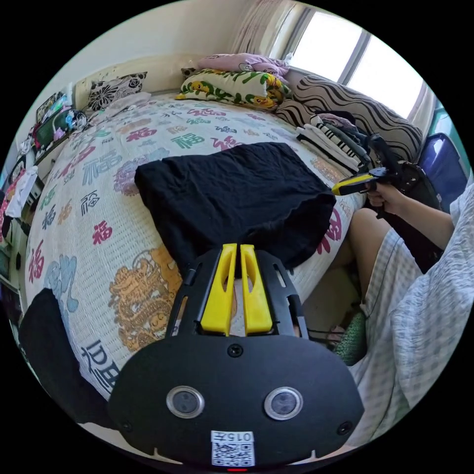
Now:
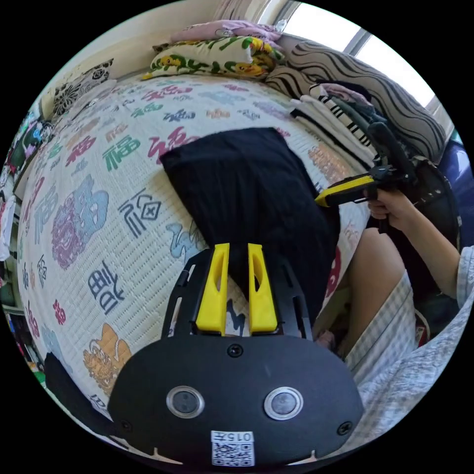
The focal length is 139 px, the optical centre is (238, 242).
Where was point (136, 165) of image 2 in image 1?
[205, 149]
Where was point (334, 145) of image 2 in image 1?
[327, 158]
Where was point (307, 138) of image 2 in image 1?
[309, 153]
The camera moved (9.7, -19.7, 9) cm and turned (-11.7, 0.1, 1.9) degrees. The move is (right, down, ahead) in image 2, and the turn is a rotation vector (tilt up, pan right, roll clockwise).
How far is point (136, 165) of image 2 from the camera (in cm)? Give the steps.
Match in image 1: (205, 149)
Lens distortion: too large to triangulate
Estimated depth ≈ 21.0 cm
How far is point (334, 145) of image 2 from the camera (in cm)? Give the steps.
Match in image 1: (327, 158)
Lens distortion: too large to triangulate
Estimated depth ≈ 38.7 cm
